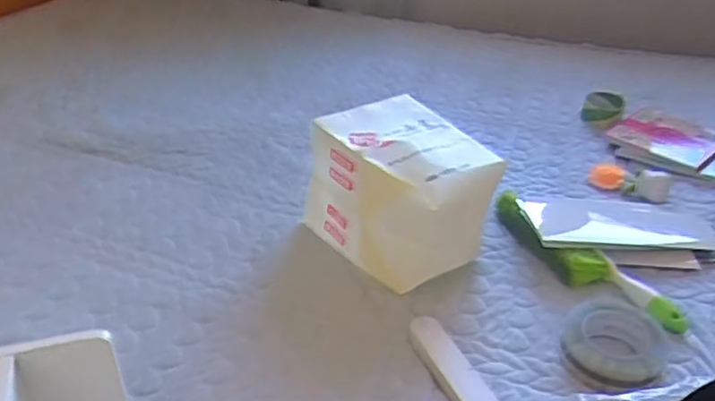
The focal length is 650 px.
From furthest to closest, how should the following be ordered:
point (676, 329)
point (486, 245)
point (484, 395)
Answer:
point (486, 245), point (676, 329), point (484, 395)

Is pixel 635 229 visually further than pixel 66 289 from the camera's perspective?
Yes

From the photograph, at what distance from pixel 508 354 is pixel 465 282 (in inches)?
5.13

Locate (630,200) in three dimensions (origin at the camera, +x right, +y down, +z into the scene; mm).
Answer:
(454, 1, 1083)

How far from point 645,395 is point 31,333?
711 millimetres

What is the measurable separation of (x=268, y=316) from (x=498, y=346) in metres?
0.296

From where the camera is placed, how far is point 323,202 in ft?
3.204

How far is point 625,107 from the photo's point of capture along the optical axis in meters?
1.319

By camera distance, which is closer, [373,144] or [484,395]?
[484,395]

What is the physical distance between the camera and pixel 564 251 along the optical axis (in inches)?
36.45

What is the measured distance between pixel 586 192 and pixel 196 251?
0.650 metres

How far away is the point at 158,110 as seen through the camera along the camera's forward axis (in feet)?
4.314

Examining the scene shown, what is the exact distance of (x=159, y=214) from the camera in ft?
3.416

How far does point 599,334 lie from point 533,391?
136 millimetres

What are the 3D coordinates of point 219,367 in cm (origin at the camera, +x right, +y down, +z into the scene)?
(-16.5, 20.0, 78.1)

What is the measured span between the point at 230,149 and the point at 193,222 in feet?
0.709

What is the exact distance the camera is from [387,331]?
822 mm

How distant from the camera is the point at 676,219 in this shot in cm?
105.5

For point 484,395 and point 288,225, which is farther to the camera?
point 288,225

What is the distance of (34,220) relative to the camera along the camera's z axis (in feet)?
3.270

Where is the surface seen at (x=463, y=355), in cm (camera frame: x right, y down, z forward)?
(12.8, 18.8, 78.8)

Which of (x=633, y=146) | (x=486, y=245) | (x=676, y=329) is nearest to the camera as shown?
(x=676, y=329)

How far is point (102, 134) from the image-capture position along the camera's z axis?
122.2 centimetres
